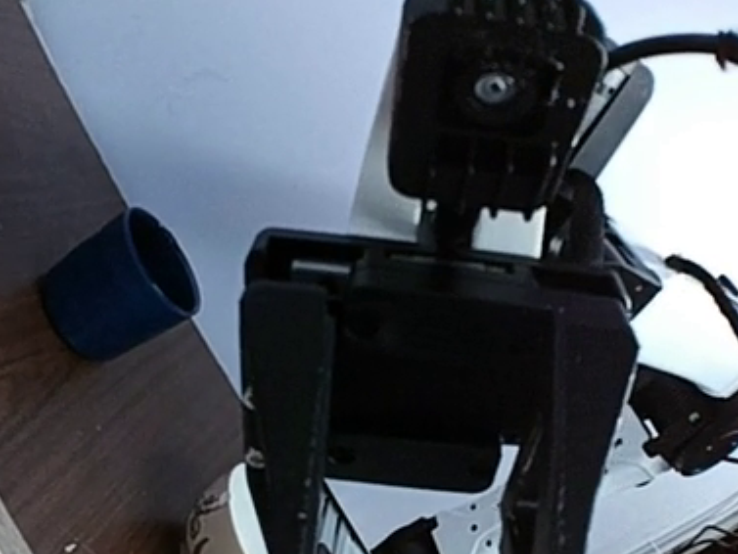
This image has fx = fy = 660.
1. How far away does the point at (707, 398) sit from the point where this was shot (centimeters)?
Close to 42.1 cm.
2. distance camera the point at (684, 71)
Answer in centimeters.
Estimated at 68.5 cm.
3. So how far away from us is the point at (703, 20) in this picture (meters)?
I'd estimate 0.677 m.
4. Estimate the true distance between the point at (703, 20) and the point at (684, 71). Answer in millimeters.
I'd say 73 mm.
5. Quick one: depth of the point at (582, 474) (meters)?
Around 0.126 m.
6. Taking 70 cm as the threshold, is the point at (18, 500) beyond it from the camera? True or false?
False.
